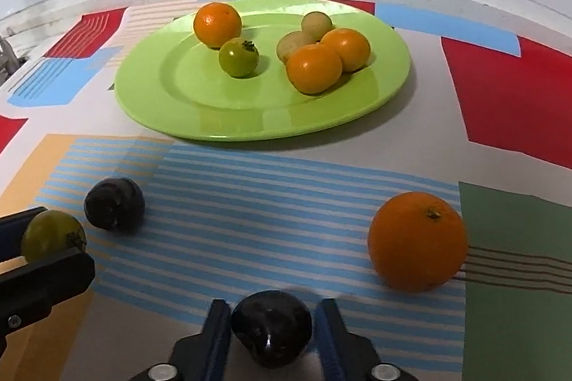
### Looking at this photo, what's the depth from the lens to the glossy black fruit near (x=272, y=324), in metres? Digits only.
0.108

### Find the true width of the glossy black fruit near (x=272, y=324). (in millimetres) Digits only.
25

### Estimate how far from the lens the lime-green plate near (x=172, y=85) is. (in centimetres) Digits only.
22.4

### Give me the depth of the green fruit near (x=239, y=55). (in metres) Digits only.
0.207

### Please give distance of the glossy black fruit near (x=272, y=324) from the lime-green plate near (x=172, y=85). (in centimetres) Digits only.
19.1

